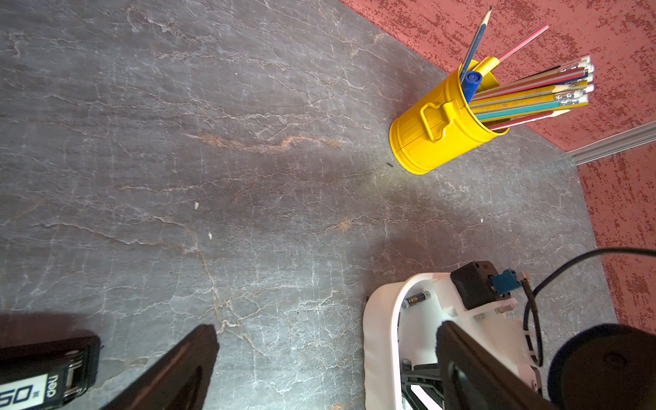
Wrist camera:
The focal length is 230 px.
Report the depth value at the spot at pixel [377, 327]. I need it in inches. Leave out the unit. 8.4
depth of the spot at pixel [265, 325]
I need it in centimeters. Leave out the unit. 20.9
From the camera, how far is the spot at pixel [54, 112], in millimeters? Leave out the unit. 183
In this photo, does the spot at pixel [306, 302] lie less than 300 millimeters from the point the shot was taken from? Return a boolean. true
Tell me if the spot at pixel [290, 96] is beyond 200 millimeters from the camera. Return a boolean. true
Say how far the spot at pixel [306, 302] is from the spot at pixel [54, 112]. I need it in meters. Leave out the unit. 0.259
